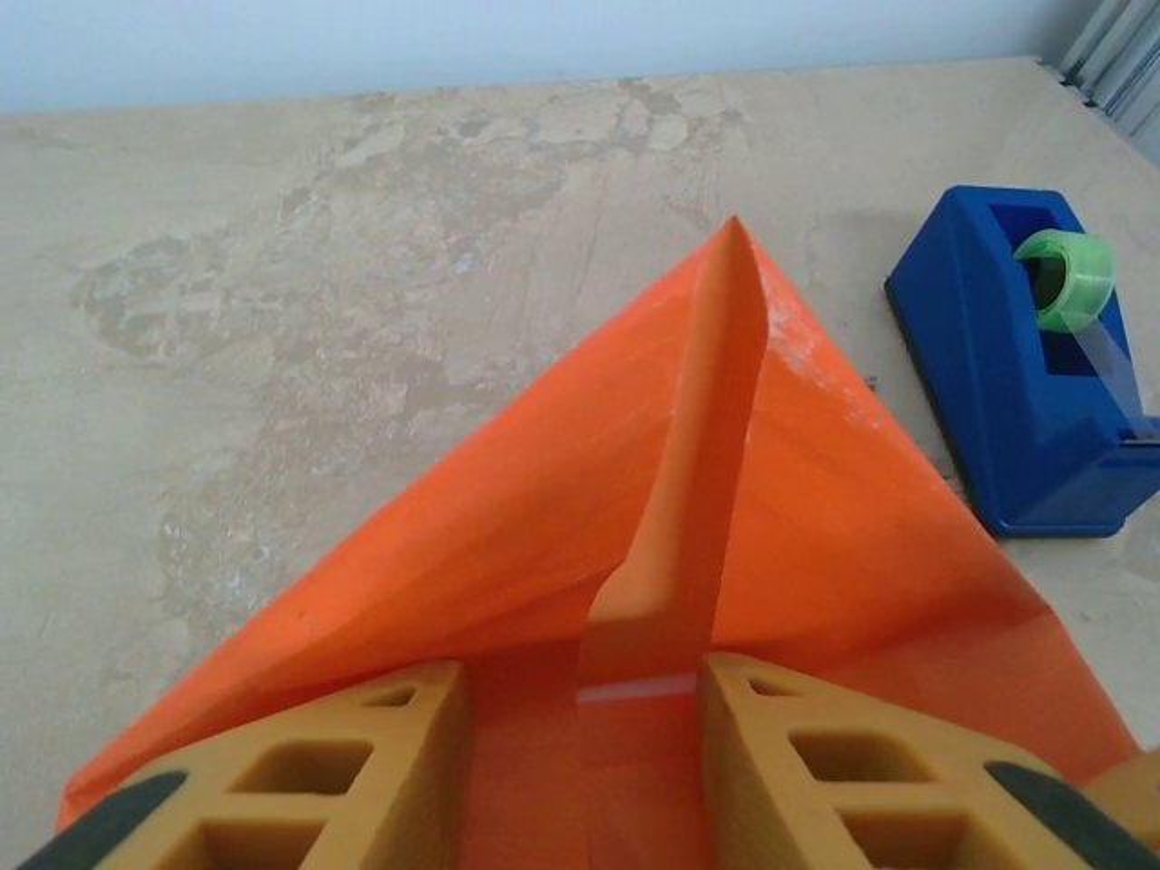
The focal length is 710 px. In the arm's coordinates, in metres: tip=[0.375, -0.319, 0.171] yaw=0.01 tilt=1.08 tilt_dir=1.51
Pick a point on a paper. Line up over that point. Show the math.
Paper: at (798, 526)
Spot straight below the gripper: (578, 688)
Gap right in the image ≈ 0.024 m
Gap up in the image ≈ 0.015 m
Image right, in the arm's axes = (cos(yaw), sin(yaw)) = (cos(0.01), sin(0.01)) = (1.000, 0.010)
Image up, in the arm's axes = (-sin(yaw), cos(yaw)) = (-0.010, 1.000)
Move = gap right × image right + gap up × image up = 0.024 × (1.000, 0.010) + 0.015 × (-0.010, 1.000) = (0.024, 0.015) m
Target = tip + move = (0.375, -0.319) + (0.024, 0.015) = (0.399, -0.304) m
Distance to move = √(0.024² + 0.015²) = 0.028 m
Already lined up (within 0.02 m)? 0.028 ≥ 0.02, so no
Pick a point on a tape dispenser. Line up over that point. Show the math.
Tape dispenser: at (1026, 390)
Spot straight below the gripper: (578, 688)
Gap right in the image ≈ 0.194 m
Gap up in the image ≈ 0.151 m
Image right, in the arm's axes = (cos(yaw), sin(yaw)) = (cos(0.01), sin(0.01)) = (1.000, 0.010)
Image up, in the arm's axes = (-sin(yaw), cos(yaw)) = (-0.010, 1.000)
Move = gap right × image right + gap up × image up = 0.194 × (1.000, 0.010) + 0.151 × (-0.010, 1.000) = (0.192, 0.153) m
Target = tip + move = (0.375, -0.319) + (0.192, 0.153) = (0.567, -0.166) m
Distance to move = √(0.192² + 0.153²) = 0.246 m
Already lined up (within 0.02 m)? 0.246 ≥ 0.02, so no
